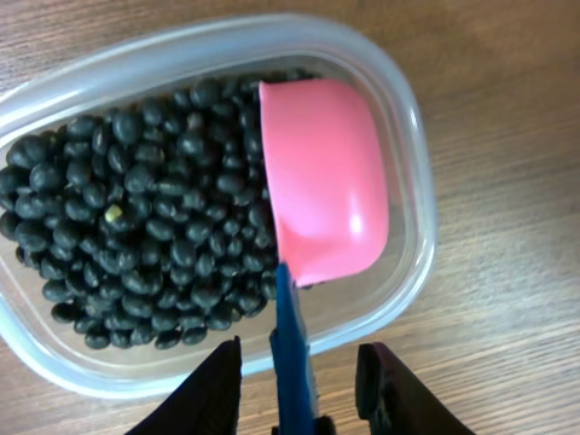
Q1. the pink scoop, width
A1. 3.8 centimetres

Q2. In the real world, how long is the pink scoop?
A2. 6.9 centimetres

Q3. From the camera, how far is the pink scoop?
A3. 12.5 centimetres

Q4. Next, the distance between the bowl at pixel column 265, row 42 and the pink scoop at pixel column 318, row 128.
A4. 3.0 centimetres

